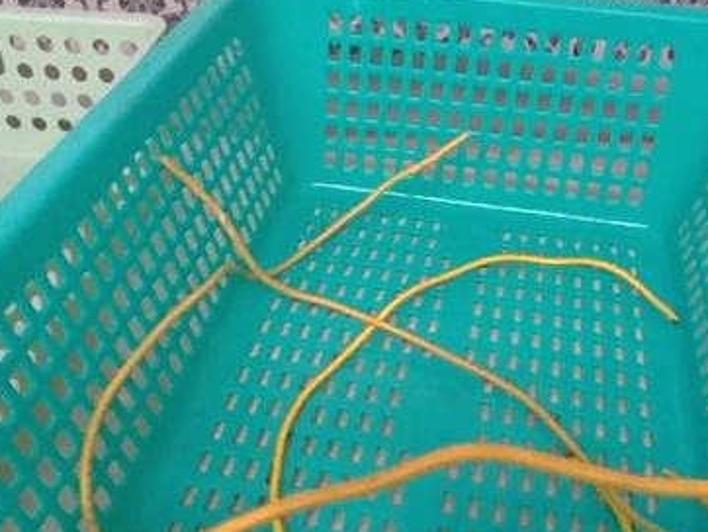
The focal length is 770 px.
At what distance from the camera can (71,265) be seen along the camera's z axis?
0.242m

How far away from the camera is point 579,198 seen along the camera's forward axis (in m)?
0.383

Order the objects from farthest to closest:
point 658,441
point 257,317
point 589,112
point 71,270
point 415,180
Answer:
point 415,180, point 589,112, point 257,317, point 658,441, point 71,270

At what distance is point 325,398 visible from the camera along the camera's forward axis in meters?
0.300

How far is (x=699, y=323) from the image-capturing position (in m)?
0.306

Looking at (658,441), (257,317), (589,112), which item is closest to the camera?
(658,441)

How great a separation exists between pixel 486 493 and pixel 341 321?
103 mm

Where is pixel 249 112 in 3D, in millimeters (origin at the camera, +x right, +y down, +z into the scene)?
(-49, -71, 368)

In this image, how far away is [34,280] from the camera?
0.228 m

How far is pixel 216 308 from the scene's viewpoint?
0.332 m

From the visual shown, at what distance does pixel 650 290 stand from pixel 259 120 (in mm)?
199

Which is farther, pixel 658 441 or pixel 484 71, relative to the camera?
pixel 484 71

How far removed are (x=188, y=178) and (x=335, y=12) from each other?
11.9 cm

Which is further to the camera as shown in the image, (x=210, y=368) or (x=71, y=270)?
(x=210, y=368)

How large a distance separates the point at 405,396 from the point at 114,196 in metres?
0.131

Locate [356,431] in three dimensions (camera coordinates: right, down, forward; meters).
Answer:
(0.001, 0.063, 0.288)

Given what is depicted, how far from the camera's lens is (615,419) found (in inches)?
11.42

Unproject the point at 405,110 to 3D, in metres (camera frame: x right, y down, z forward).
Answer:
(0.026, -0.075, 0.383)

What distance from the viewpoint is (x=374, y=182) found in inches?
15.87

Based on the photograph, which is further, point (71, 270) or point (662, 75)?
point (662, 75)

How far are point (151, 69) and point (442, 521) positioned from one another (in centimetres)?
19.8

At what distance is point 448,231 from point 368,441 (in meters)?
0.137

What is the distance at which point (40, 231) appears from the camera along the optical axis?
22.8 cm
